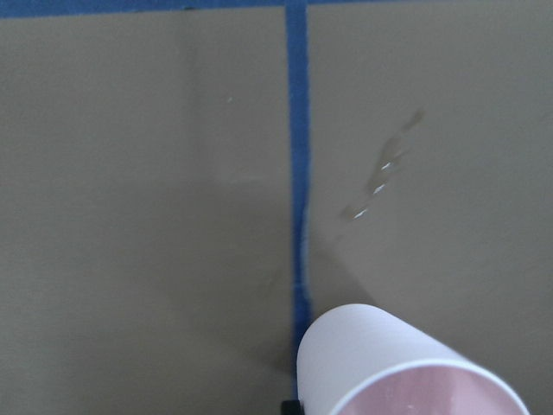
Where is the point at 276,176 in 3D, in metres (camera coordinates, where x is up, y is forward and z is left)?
(0.018, 0.221, 0.000)

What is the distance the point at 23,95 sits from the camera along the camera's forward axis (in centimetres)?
20.6

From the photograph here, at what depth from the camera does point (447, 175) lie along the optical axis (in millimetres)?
230

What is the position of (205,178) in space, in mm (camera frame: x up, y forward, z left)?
(17, 218, 39)

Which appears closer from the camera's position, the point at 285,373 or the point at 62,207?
the point at 62,207

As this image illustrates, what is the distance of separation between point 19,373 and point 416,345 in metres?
0.217

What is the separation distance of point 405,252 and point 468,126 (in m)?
0.079

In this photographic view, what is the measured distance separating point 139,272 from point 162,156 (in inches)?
2.58

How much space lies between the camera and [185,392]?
233 millimetres

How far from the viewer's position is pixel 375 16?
0.698 feet

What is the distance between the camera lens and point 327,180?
0.734ft

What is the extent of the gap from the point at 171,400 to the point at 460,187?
208mm

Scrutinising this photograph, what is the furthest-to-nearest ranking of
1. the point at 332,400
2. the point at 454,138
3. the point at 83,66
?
the point at 454,138, the point at 83,66, the point at 332,400

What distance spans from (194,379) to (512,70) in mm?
252

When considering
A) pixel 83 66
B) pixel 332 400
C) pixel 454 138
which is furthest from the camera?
pixel 454 138

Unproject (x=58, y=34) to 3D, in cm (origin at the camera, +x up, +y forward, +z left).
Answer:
(8.9, 20.2, 11.1)

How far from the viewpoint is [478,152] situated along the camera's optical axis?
230mm

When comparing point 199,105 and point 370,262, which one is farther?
point 370,262

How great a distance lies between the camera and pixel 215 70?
0.210 meters

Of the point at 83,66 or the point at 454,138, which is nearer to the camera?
the point at 83,66

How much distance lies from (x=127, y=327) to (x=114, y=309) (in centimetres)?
1.2

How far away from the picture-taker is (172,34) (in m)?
0.206

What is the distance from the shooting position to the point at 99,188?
0.216m
